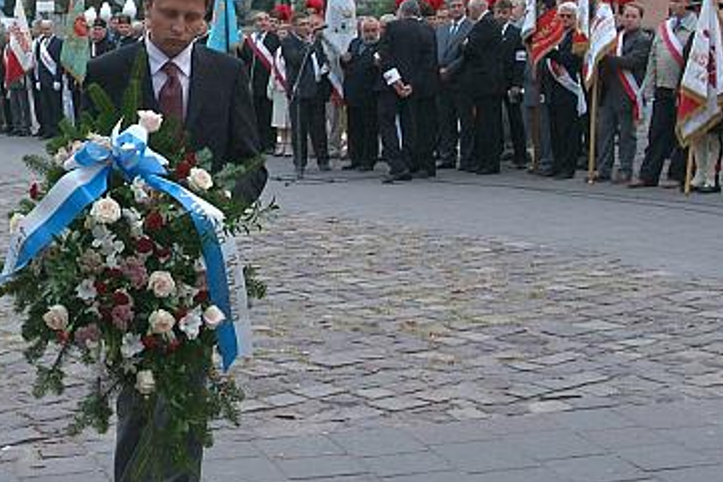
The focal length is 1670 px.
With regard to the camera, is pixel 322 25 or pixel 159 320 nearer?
pixel 159 320

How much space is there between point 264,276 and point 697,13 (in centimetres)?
851

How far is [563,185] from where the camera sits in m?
18.5

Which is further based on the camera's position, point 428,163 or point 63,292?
point 428,163

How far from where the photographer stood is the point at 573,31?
19271mm

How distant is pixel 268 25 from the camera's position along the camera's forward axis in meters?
22.6

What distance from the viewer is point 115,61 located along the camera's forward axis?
542 centimetres

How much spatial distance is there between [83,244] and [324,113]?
16.5m

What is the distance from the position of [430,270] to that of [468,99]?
8.28 metres

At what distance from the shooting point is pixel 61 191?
15.4 ft

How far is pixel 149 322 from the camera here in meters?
4.74

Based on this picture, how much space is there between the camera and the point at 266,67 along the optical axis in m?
22.3

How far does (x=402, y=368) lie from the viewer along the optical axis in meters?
8.31

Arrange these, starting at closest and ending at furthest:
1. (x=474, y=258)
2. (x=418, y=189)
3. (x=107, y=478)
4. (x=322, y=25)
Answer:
1. (x=107, y=478)
2. (x=474, y=258)
3. (x=418, y=189)
4. (x=322, y=25)

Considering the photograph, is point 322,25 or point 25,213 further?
point 322,25

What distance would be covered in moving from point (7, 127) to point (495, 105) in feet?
40.4

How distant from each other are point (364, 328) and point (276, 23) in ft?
44.8

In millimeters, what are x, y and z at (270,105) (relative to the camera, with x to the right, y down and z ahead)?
(-1273, -1890, 23277)

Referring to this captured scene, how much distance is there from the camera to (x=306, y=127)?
834 inches

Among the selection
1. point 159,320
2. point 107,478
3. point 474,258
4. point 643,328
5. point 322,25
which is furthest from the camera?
point 322,25

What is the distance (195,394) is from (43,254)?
615 mm

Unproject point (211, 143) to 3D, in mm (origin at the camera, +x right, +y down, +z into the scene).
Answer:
(-484, -316, 5401)

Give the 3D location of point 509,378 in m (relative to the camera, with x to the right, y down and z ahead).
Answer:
(0.70, 0.66, 8.11)
